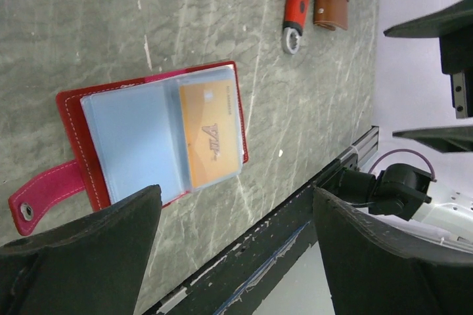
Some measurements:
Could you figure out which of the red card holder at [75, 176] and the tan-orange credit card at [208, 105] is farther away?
The tan-orange credit card.

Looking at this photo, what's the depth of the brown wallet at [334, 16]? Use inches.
The camera is 15.5 inches from the brown wallet at [334, 16].

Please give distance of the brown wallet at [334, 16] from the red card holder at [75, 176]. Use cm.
Best guess: 37.9 centimeters.

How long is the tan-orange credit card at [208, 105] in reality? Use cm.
Around 8.5 centimeters long.

